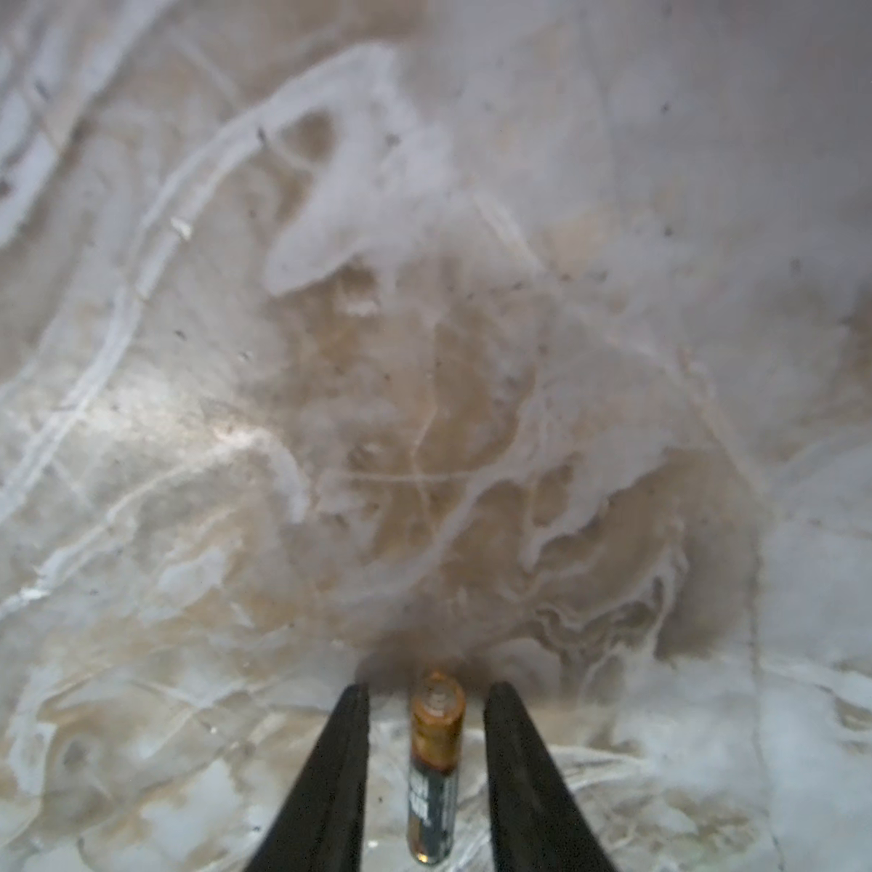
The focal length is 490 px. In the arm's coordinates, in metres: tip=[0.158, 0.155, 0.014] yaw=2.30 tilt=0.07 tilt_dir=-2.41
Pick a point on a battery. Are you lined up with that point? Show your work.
Battery: at (437, 700)
Spot straight below the gripper: (423, 710)
Gap right in the picture ≈ 0.002 m
Gap up in the picture ≈ 0.001 m
Picture right, in the arm's axes = (cos(yaw), sin(yaw)) = (cos(2.30), sin(2.30)) = (-0.666, 0.746)
Picture up, in the arm's axes = (-sin(yaw), cos(yaw)) = (-0.746, -0.666)
Move = gap right × picture right + gap up × picture up = 0.002 × (-0.666, 0.746) + 0.001 × (-0.746, -0.666) = (-0.002, 0.001) m
New position = tip + move = (0.158, 0.155) + (-0.002, 0.001) = (0.156, 0.156) m
Length of the move = √((-0.002)² + 0.001²) = 0.002 m
Lined up (within 0.02 m)? 0.002 < 0.02, so yes
